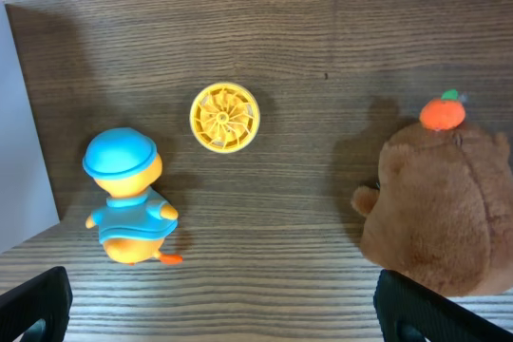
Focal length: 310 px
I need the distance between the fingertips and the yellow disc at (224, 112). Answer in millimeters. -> About 151 mm
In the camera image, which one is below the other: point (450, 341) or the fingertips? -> Point (450, 341)
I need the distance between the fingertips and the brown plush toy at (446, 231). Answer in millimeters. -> About 148 mm
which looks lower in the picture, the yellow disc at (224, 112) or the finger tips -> The finger tips
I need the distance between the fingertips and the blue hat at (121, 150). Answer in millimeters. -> About 148 mm
